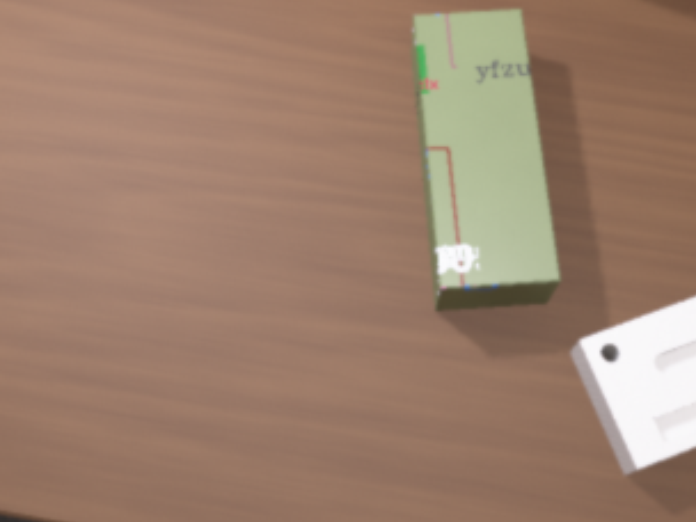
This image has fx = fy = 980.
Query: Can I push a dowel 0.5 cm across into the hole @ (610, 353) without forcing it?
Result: yes
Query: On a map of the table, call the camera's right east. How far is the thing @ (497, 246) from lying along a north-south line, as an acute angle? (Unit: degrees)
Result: approx. 1 degree
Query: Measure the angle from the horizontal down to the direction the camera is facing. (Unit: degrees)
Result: approx. 72 degrees
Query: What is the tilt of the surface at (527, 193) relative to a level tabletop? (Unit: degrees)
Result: approx. 0 degrees
